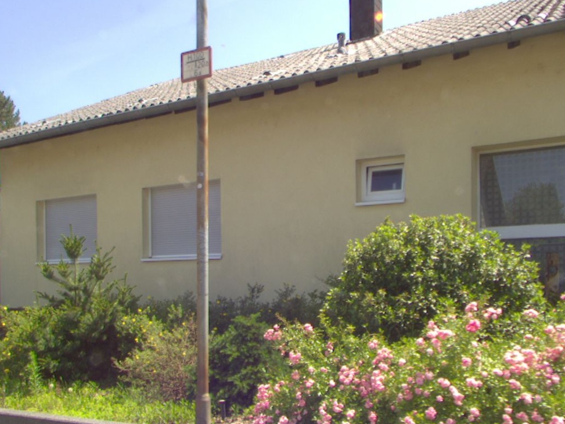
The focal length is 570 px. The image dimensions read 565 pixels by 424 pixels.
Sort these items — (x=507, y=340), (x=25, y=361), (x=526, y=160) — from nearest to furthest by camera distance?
(x=507, y=340) → (x=25, y=361) → (x=526, y=160)

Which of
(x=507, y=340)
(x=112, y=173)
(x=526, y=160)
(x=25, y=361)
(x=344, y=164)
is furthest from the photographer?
(x=112, y=173)

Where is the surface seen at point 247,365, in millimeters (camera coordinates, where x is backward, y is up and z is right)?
(-5259, -1387, -329)

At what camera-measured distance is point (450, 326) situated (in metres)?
4.19

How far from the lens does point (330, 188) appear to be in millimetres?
8223

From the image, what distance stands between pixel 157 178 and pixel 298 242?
2.91 metres

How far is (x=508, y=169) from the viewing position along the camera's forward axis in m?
7.58

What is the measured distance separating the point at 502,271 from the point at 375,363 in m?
1.37

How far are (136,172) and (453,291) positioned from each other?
6824 mm

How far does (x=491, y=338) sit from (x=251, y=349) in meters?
2.35

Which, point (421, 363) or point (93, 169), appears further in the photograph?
point (93, 169)

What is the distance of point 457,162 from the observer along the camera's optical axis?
24.4 feet

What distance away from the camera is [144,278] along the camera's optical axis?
9726 millimetres

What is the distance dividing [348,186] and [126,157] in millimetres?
4272

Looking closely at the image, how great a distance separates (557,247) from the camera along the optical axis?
717 cm

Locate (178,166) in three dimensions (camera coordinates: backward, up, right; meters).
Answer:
(-9.54, 0.71, -1.74)

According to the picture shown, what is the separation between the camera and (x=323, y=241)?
8.22m

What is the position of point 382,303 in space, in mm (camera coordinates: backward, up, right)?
(-4608, -713, 807)

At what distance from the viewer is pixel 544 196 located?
24.1 feet

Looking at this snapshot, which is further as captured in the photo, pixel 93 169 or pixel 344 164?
pixel 93 169

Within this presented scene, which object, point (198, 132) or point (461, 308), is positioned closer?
point (198, 132)

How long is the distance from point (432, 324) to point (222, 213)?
5.15m

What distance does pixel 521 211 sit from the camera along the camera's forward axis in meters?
7.44
